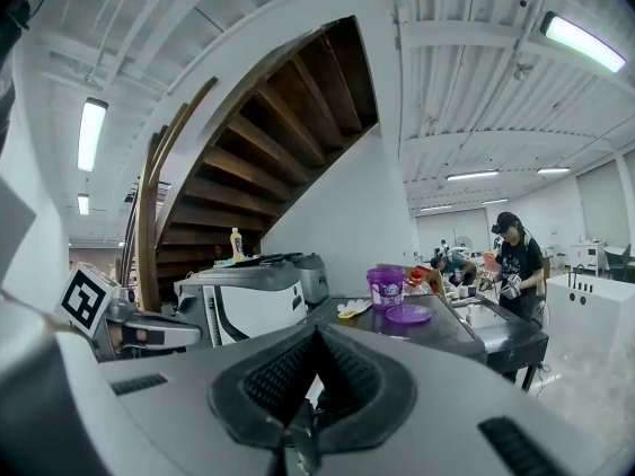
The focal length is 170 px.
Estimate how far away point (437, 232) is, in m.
4.309
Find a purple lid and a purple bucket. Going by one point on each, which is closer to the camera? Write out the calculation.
Purple lid: pixel (400, 315), depth ~ 55.9 cm
Purple bucket: pixel (386, 280), depth ~ 65.5 cm
Comparison: 55.9 < 65.5
Closer to the camera: purple lid
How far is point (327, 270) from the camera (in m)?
1.892
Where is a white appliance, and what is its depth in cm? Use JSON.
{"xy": [236, 305], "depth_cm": 69.0}
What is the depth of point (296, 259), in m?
1.484
